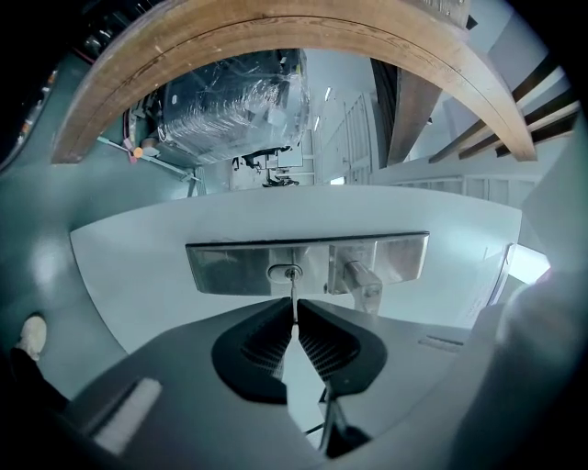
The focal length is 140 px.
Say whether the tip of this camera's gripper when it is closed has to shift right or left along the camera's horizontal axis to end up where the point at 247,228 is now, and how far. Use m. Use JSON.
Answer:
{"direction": "left", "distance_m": 0.059}

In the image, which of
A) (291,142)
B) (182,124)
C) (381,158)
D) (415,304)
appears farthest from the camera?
(381,158)

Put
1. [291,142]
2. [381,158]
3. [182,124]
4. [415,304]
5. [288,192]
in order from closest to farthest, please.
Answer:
[288,192] → [415,304] → [182,124] → [291,142] → [381,158]

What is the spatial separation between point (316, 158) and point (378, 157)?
302.4 centimetres

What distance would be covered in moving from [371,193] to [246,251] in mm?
156

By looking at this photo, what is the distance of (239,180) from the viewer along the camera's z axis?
9.861ft

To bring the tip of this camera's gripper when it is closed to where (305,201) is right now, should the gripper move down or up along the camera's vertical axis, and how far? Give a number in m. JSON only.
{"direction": "up", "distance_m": 0.088}

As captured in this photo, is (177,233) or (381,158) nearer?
(177,233)

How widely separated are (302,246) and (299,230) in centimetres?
1.7

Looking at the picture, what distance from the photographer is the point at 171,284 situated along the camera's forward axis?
0.549 feet

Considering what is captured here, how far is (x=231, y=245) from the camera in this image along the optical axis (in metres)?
0.151

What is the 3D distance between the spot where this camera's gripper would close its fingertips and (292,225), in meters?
0.074

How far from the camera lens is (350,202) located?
144 mm

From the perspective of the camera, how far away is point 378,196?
0.143 meters

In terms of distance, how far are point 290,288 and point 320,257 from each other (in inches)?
2.03

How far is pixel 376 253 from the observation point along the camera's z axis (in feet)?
0.491

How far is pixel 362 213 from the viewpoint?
0.146m

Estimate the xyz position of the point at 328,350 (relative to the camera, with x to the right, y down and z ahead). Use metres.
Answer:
(0.022, 0.074, 0.071)

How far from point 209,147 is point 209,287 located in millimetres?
956

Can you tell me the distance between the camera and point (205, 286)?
16.2cm

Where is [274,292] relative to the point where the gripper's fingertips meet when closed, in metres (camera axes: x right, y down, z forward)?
(-0.032, 0.018, 0.050)

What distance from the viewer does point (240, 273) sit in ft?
0.511

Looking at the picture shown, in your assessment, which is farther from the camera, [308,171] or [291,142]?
[308,171]

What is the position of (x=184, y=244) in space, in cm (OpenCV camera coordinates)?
(-14.4, 1.4, 15.4)

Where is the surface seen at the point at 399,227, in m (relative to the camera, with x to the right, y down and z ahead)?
(0.131, -0.008, 0.149)

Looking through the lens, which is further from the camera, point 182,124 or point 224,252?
point 182,124

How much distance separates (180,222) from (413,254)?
0.310m
